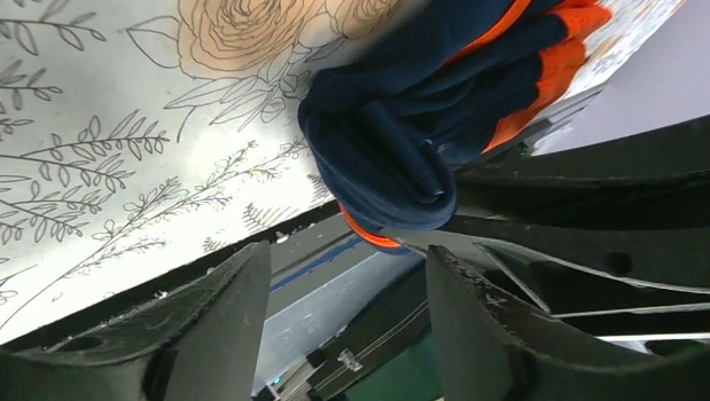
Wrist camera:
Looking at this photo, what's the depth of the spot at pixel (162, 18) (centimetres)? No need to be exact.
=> It's about 9 cm away.
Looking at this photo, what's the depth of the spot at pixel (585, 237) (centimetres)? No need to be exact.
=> It's about 16 cm away.
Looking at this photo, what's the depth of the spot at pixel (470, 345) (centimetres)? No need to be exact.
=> It's about 9 cm away.
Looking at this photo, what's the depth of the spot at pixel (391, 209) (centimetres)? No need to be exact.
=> It's about 15 cm away.
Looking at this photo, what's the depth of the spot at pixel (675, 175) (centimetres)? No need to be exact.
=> It's about 16 cm away.
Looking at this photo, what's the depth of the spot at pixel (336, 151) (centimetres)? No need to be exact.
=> It's about 15 cm away.
